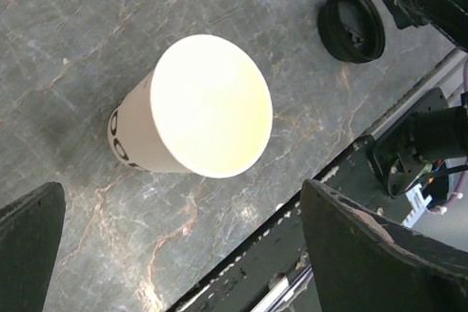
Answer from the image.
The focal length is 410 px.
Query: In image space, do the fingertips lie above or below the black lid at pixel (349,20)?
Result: below
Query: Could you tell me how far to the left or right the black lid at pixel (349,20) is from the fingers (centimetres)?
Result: right by 19.6
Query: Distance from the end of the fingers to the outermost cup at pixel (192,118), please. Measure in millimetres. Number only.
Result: 103
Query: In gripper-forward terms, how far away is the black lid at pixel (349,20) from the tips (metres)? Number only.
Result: 0.330
